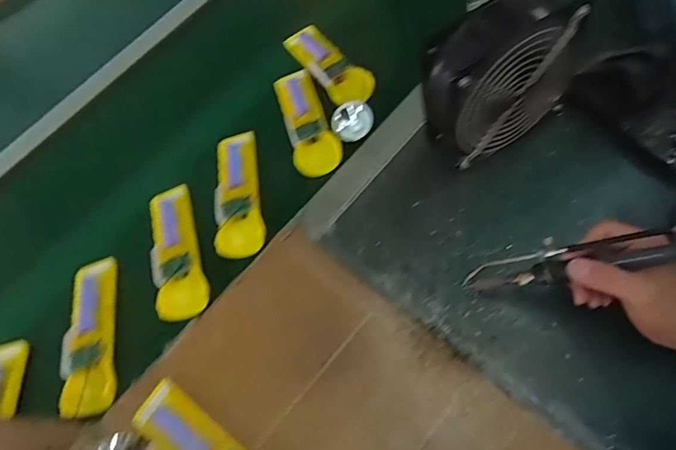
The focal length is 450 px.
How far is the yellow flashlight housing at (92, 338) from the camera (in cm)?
48.9
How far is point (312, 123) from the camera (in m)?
0.548
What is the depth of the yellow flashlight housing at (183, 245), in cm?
51.5
